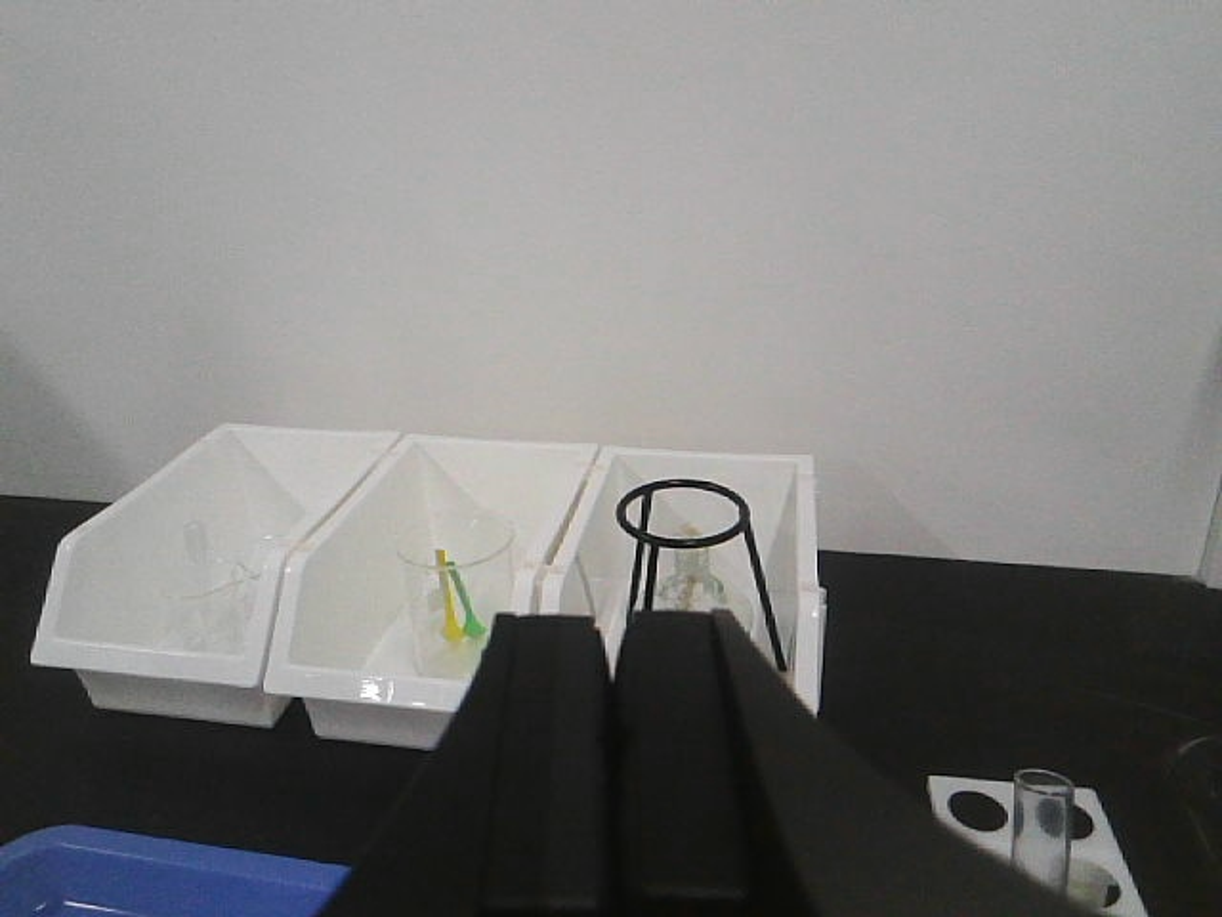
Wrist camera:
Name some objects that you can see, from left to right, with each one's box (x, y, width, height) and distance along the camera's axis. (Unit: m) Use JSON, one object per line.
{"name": "blue plastic tray", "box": [0, 825, 348, 92], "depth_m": 0.480}
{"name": "white plastic bin", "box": [32, 424, 367, 302], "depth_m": 0.663}
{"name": "white plastic bin", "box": [265, 436, 331, 311], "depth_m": 0.612}
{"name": "clear beaker", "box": [397, 512, 117, 166], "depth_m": 0.581}
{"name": "white plastic bin", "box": [540, 447, 285, 266], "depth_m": 0.609}
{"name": "black ring stand", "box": [617, 478, 170, 194], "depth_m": 0.546}
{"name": "clear glass bottle", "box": [653, 548, 101, 86], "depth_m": 0.595}
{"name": "clear beaker", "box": [1012, 768, 61, 126], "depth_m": 0.363}

